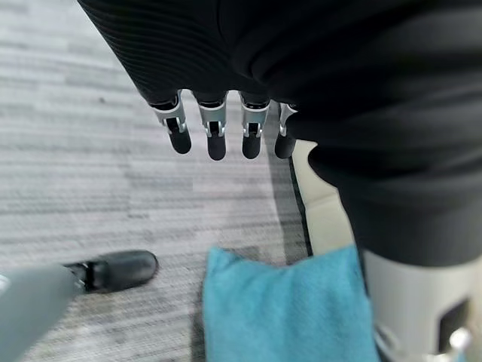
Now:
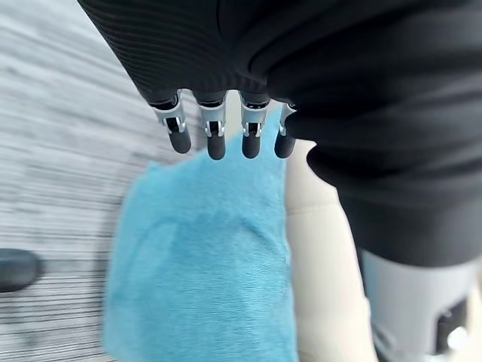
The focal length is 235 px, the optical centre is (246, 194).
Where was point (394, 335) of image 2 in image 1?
on the gripper
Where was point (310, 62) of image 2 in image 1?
on the gripper
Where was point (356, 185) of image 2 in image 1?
on the gripper
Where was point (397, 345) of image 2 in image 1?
on the gripper
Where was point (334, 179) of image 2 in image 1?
on the gripper
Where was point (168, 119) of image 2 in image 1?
on the gripper
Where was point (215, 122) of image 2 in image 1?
on the gripper
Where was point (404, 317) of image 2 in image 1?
on the gripper
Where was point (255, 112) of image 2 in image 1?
on the gripper
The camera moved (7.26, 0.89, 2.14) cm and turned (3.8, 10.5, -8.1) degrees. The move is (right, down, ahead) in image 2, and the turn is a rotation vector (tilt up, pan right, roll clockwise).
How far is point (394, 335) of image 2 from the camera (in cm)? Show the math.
Match in image 1: it moves with the camera, so can't triangulate
Estimated depth ≈ 6.8 cm
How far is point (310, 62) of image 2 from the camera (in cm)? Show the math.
Match in image 1: it moves with the camera, so can't triangulate
Estimated depth ≈ 5.5 cm
